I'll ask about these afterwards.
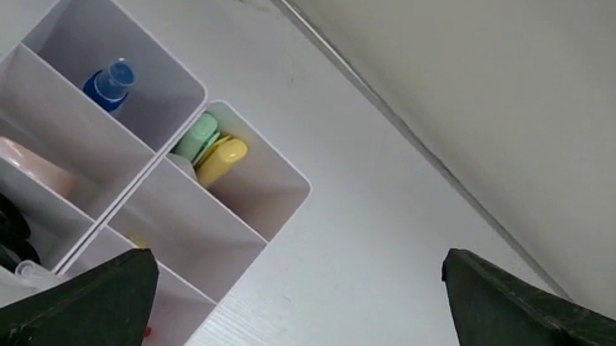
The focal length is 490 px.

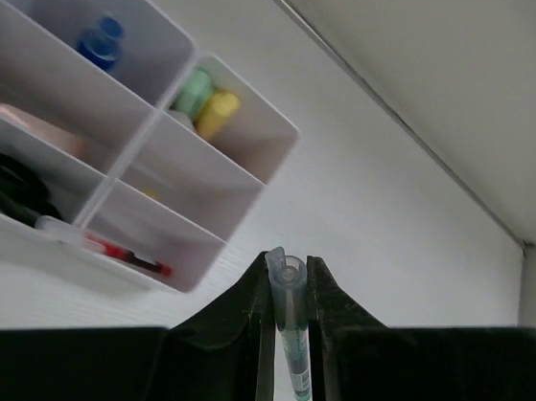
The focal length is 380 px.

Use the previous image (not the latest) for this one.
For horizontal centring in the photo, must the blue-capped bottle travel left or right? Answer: right
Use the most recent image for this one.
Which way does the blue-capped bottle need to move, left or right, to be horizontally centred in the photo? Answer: right
